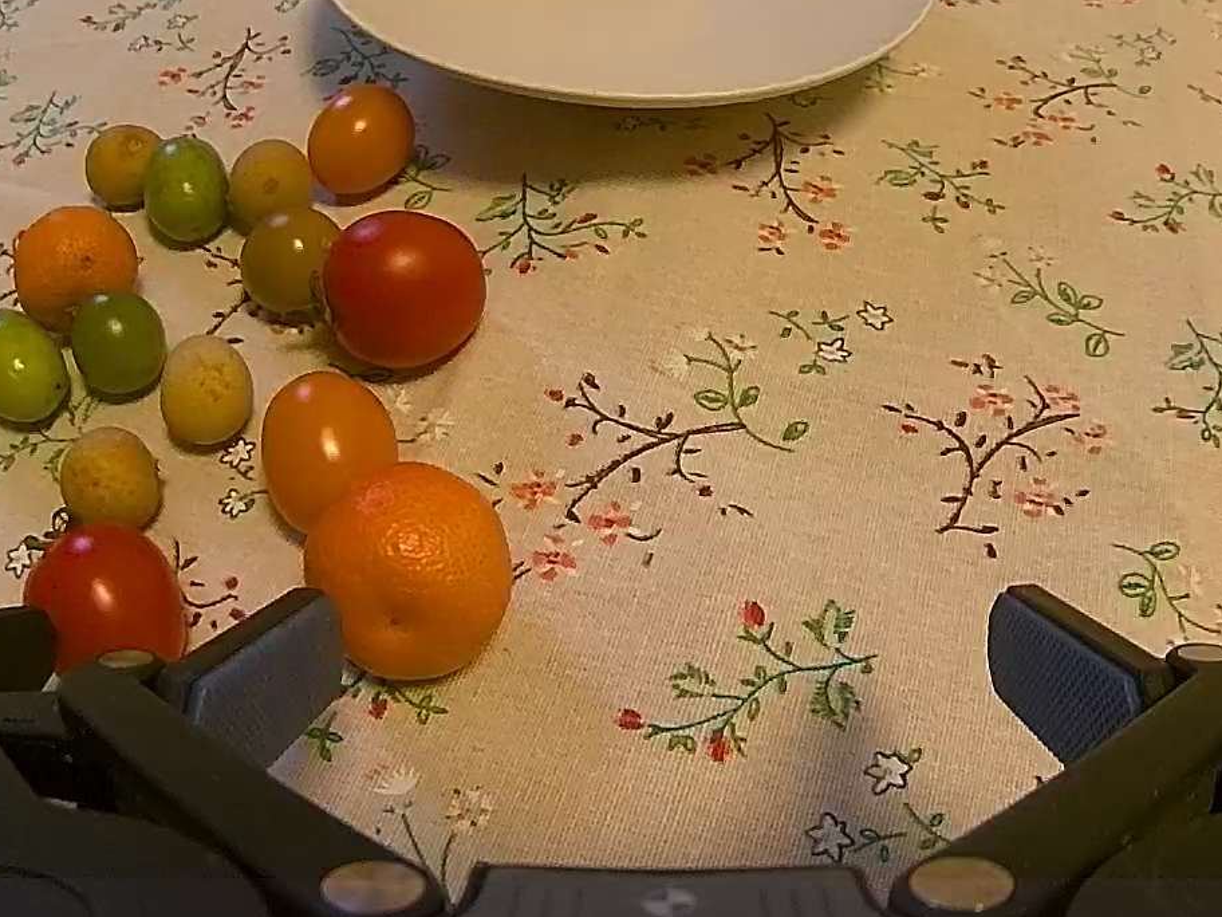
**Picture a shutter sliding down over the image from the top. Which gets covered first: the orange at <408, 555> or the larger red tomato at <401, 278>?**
the larger red tomato

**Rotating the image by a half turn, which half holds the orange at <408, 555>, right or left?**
right

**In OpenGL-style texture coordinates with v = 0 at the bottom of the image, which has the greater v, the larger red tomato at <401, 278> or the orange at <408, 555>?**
the larger red tomato

